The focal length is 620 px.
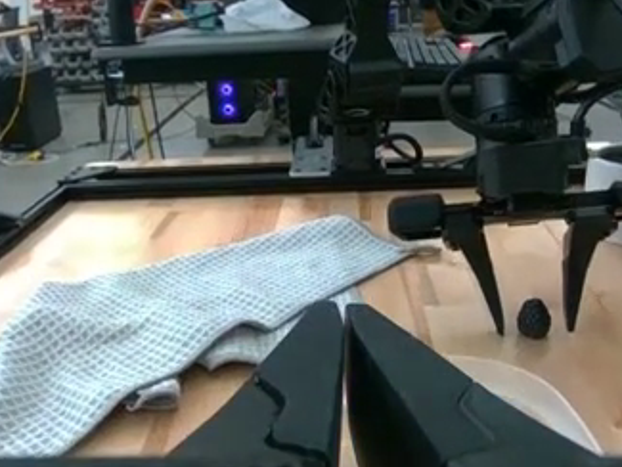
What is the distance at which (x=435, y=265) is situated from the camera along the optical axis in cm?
56.8

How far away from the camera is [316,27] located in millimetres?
1260

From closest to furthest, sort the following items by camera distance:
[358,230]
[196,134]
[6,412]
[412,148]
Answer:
[6,412], [358,230], [412,148], [196,134]

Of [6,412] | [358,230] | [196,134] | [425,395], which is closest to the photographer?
[425,395]

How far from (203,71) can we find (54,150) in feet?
10.403

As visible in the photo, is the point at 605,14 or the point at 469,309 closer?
the point at 605,14

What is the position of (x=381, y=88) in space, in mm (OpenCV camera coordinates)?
(79, -165, 706)

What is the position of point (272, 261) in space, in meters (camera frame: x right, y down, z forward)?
(-0.036, 0.025, 0.577)

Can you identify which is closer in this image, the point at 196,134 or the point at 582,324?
the point at 582,324

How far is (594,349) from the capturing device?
43.5 cm

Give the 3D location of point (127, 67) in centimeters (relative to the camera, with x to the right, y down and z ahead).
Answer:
(-34.0, -30.6, 112.2)

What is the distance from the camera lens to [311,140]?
894 millimetres

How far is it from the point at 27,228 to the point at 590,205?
0.562m

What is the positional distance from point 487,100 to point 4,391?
373mm

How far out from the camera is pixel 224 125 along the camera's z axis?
356.6 centimetres

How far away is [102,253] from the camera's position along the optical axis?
617mm

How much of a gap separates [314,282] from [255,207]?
213 millimetres

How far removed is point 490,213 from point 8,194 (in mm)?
3305

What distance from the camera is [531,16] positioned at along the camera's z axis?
16.67 inches

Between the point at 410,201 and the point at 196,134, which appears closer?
the point at 410,201

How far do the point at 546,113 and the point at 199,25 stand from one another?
3.446 feet

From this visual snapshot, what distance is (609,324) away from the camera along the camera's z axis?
46.4cm

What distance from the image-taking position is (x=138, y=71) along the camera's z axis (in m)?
1.125
